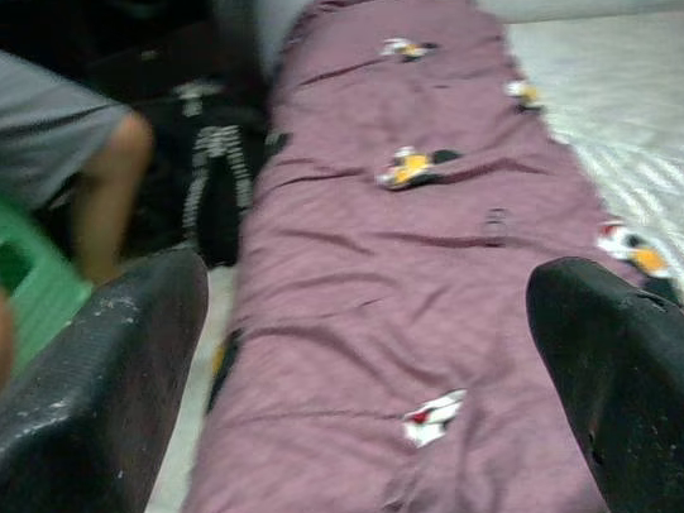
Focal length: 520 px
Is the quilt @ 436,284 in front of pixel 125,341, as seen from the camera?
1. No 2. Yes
1
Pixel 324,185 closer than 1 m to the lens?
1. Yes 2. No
1
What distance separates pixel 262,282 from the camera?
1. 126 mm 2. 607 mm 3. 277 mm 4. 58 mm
2
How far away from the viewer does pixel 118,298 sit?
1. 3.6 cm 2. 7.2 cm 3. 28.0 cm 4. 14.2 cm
2
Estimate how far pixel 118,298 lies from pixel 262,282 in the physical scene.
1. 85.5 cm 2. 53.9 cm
2
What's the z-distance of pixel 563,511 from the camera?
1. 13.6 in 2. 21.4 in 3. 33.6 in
1
